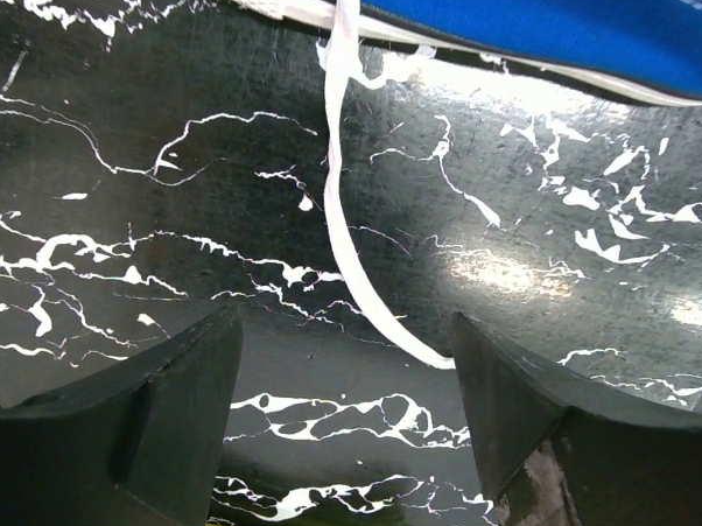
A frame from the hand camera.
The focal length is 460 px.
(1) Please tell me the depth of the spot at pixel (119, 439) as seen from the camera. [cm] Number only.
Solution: 7.1
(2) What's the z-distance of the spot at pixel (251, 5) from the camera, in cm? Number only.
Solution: 14.7
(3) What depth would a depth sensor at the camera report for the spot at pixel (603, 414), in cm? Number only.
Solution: 6.7
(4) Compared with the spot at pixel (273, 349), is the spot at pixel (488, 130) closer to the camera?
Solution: yes
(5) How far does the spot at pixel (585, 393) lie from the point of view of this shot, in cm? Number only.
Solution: 8.1
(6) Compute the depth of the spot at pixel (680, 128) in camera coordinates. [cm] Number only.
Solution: 17.2
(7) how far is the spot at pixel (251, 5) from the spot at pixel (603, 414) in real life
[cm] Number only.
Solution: 15.1
